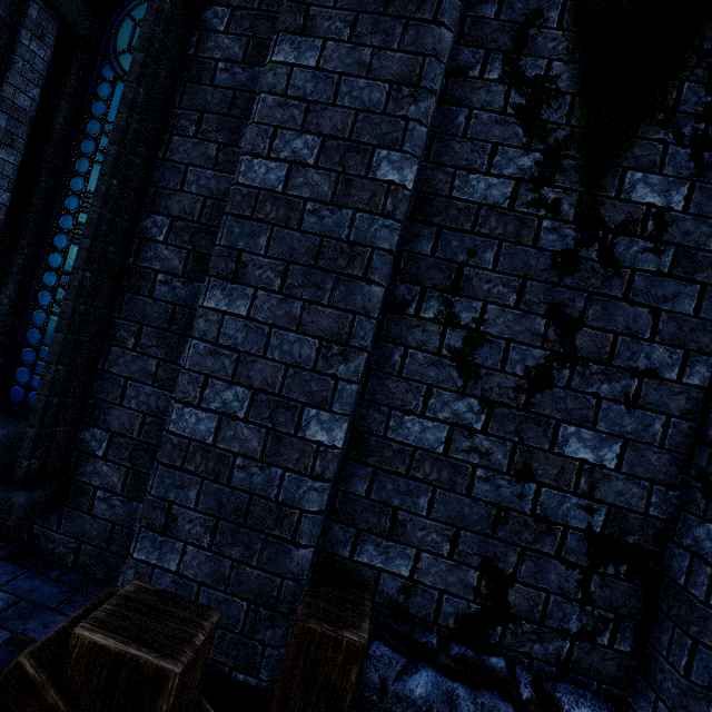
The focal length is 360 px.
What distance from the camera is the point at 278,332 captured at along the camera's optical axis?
2.00 metres

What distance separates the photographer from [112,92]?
9.89ft

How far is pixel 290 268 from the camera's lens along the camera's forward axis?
2010 mm

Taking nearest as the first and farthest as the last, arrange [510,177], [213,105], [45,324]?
[510,177] < [213,105] < [45,324]

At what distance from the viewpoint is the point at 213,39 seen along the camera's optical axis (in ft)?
8.01

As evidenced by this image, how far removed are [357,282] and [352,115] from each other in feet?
3.13

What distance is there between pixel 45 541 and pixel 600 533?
11.6 ft

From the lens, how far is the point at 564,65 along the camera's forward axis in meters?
2.18

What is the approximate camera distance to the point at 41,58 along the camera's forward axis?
2.69m

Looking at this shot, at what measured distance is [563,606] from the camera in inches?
80.4

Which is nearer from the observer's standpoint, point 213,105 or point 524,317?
point 524,317

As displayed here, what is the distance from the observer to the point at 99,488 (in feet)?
7.82

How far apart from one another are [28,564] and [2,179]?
274cm

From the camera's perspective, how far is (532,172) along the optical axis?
217cm

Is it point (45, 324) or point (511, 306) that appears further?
point (45, 324)

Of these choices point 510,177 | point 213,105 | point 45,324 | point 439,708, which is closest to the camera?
point 439,708

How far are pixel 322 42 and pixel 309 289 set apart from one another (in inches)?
56.5

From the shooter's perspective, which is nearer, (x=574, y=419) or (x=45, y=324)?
(x=574, y=419)

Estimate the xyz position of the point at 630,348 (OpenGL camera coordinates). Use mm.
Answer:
(1590, 42, -2064)

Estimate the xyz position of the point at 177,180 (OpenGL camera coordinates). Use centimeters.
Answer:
(-122, 119, -242)

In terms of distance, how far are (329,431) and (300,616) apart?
2.95 ft

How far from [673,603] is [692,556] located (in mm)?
275

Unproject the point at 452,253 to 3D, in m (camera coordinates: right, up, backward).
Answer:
(0.60, 0.64, -2.20)
